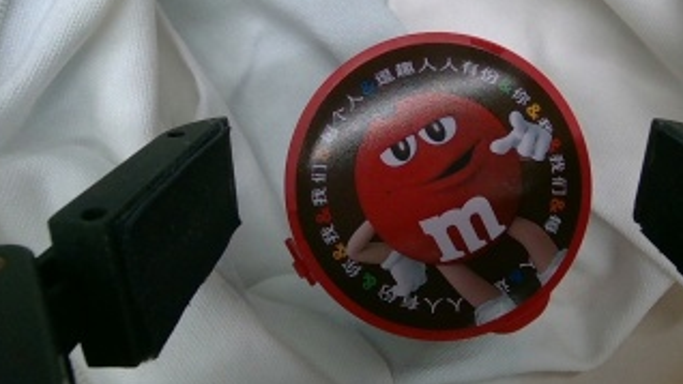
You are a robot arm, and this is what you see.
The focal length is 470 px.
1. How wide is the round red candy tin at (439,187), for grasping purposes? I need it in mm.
63
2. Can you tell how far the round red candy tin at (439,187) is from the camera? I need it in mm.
95
